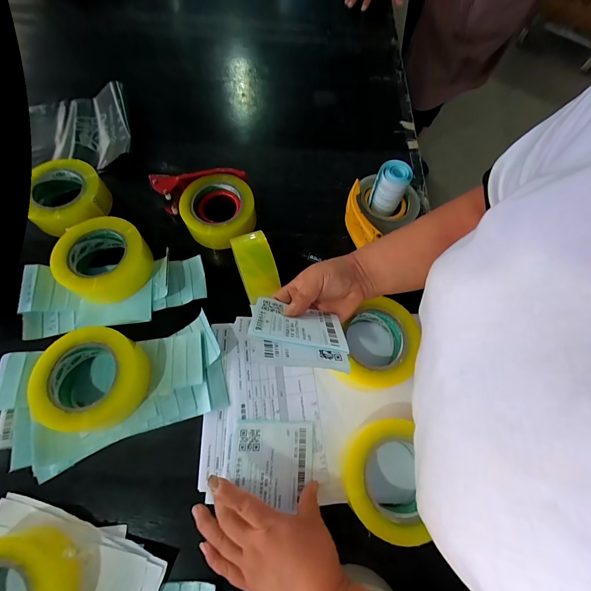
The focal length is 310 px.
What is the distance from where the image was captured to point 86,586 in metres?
0.339

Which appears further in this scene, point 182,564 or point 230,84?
point 230,84

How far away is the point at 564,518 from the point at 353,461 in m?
0.245

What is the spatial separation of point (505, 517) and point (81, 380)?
19.16 inches

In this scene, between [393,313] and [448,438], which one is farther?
[393,313]

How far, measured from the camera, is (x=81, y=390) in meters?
0.422

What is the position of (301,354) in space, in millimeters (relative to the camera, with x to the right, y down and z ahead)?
(6, 62, 324)

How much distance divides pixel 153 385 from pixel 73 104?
629mm

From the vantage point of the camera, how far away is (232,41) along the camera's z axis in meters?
0.939

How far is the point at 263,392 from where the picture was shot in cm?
43.8

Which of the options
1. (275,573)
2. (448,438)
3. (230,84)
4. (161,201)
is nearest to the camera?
(448,438)

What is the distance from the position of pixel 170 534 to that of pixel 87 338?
26.6 cm

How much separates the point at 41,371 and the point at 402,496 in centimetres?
48.2

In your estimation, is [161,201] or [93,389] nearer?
[93,389]

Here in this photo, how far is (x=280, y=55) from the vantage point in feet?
3.380

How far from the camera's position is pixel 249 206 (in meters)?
0.497

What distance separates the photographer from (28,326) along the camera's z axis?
0.451 meters

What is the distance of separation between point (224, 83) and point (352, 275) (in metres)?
0.683

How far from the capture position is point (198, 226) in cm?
49.2

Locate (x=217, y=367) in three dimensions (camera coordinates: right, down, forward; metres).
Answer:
(-0.112, 0.103, 0.442)

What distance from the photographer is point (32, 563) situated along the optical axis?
0.323 meters

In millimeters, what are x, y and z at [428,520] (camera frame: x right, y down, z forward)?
(100, 169, 230)

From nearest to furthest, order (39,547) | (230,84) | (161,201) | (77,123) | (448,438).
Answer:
(448,438)
(39,547)
(161,201)
(77,123)
(230,84)
